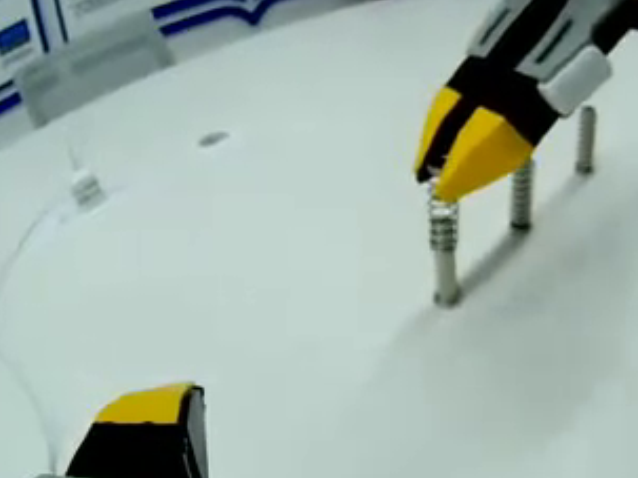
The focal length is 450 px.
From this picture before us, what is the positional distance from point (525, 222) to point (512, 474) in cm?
17.8

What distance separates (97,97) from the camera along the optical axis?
941mm

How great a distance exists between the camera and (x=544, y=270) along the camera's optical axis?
25.3 centimetres

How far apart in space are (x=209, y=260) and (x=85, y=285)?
0.125 meters

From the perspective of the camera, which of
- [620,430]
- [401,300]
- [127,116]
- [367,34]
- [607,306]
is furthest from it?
[367,34]

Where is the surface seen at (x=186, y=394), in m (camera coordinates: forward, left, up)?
(0.107, 0.035, -0.040)

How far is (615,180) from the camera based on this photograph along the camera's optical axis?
0.984 feet

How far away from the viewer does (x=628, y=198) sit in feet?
0.912

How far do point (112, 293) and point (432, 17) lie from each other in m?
0.869

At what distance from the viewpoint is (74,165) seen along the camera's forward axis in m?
0.596

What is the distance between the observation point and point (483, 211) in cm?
31.3

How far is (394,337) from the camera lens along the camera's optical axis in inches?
9.70

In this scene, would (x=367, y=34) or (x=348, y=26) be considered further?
(x=348, y=26)

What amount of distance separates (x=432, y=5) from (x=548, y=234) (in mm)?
971

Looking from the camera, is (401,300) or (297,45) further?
(297,45)

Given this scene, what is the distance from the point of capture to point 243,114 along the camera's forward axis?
1.931ft

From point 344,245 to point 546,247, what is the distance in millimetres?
141

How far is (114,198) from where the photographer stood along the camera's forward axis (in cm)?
47.3

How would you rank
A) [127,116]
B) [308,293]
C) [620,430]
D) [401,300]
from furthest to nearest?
[127,116], [308,293], [401,300], [620,430]

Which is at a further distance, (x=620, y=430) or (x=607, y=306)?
(x=607, y=306)

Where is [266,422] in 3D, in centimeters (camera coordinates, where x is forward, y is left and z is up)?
(22.3, 3.2, -9.6)

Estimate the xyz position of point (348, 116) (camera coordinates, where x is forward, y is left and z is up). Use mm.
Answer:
(506, -32, 141)

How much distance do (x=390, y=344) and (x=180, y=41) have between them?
2.184 metres
